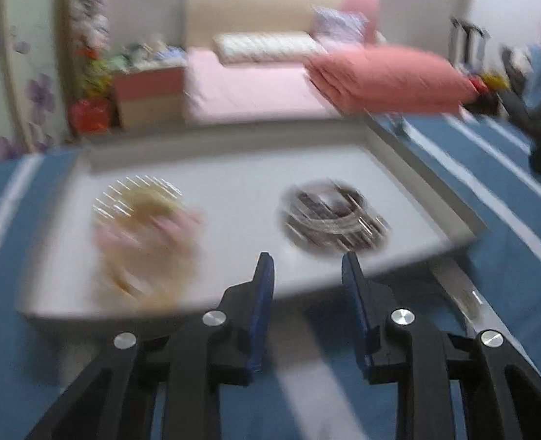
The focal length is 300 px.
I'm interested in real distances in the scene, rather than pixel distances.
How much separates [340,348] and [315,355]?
0.016 m

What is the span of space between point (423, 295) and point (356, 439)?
11.1 cm

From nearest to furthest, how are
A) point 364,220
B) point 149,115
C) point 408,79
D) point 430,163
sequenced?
point 364,220, point 430,163, point 408,79, point 149,115

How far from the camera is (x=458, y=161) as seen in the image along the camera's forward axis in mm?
327

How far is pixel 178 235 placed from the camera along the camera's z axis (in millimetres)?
177

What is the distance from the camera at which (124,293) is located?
15.7 cm

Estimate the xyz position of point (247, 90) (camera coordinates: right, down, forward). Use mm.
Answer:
(-114, -582, 1264)

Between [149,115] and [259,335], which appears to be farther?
[149,115]

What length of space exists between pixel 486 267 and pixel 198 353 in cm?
23.6

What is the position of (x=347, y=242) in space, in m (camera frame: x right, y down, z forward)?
(0.057, 0.017, 0.217)

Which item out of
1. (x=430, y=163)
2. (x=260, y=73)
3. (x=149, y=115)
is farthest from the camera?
(x=149, y=115)

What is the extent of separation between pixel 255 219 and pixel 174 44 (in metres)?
2.041

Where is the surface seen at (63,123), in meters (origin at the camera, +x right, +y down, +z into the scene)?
(-1.407, -0.578, 1.565)

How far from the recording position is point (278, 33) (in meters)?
1.827

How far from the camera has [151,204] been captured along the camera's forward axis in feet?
0.616

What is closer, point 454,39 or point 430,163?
point 430,163

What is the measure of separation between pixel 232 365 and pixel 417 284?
6.60 inches

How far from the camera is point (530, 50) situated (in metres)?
1.162

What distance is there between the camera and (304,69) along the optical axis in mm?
1563

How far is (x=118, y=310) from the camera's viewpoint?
0.170m

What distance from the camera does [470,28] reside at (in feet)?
5.539

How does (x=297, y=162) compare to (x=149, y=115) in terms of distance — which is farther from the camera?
(x=149, y=115)

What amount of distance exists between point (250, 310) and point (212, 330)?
14 millimetres
